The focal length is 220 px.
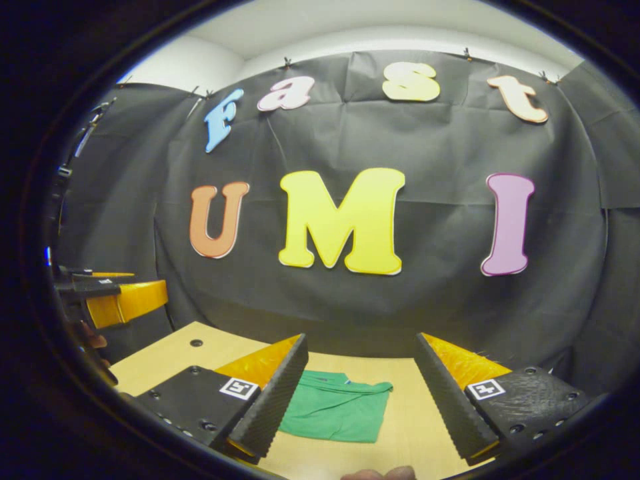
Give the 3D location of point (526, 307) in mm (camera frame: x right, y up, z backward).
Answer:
(588, -229, -373)

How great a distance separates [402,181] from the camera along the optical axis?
512 mm

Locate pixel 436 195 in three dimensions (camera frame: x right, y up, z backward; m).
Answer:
(0.292, 0.133, -0.478)

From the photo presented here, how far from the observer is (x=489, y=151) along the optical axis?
1.400 ft

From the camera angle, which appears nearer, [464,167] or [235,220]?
[464,167]

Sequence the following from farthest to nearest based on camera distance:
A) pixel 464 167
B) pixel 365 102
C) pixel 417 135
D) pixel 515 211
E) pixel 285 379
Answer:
pixel 365 102, pixel 417 135, pixel 464 167, pixel 515 211, pixel 285 379

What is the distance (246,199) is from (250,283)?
1.023ft

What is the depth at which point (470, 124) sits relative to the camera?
1.480 feet

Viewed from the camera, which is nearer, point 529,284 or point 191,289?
point 529,284

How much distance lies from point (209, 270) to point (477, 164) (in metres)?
0.962

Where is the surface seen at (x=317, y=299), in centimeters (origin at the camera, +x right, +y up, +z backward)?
(-1.3, -18.7, -58.4)

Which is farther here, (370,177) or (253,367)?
(370,177)

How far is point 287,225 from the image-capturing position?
2.024 ft

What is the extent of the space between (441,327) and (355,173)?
22.23 inches

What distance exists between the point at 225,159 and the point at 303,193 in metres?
0.415

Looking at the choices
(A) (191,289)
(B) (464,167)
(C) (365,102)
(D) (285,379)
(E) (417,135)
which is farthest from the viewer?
(A) (191,289)

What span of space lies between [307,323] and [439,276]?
0.413 m

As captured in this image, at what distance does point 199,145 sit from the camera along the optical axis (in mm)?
807

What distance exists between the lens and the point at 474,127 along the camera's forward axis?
446 mm

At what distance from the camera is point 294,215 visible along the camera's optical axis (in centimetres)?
61.0

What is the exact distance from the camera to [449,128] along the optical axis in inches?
18.85

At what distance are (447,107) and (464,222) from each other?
0.465 metres

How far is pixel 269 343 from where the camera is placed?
26.56 inches
